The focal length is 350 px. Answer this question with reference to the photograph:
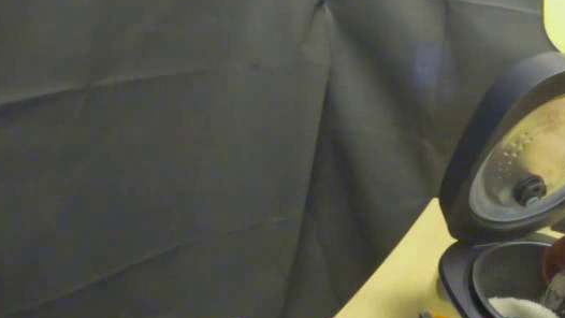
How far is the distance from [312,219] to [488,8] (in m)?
0.896

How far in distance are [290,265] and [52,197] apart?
719mm

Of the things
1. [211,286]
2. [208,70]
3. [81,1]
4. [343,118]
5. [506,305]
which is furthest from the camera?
[343,118]

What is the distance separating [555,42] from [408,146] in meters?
0.524

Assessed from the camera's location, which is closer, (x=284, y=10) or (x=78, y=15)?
(x=78, y=15)

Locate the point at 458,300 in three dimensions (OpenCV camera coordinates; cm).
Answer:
(18.4, 17.5, 30.5)

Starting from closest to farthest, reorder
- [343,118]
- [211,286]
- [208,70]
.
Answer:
1. [208,70]
2. [211,286]
3. [343,118]

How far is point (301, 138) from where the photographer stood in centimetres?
90.5

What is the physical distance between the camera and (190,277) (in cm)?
75.6

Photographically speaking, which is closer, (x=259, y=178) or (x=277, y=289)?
(x=259, y=178)

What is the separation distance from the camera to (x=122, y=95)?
566mm

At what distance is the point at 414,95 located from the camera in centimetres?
84.8

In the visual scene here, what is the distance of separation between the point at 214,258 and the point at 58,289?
39.0 cm

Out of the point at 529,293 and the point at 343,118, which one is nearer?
the point at 529,293

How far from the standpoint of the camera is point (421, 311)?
18.71 inches

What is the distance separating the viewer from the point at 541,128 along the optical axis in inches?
12.01

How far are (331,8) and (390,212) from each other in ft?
2.321

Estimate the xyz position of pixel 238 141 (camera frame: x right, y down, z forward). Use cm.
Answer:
(-9.9, -4.5, 77.4)

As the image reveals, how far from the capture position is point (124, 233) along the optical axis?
62.2 cm

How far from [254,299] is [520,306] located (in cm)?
73.1

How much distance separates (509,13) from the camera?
2.132 ft

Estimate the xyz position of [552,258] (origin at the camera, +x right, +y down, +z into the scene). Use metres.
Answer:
(0.346, 0.150, 0.327)

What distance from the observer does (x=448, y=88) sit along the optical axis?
0.797 meters
